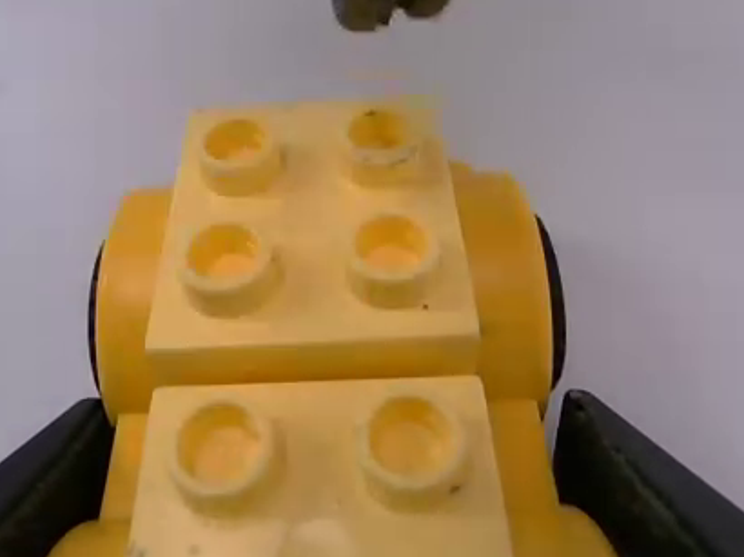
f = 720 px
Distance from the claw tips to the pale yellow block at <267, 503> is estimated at 1.4 in.
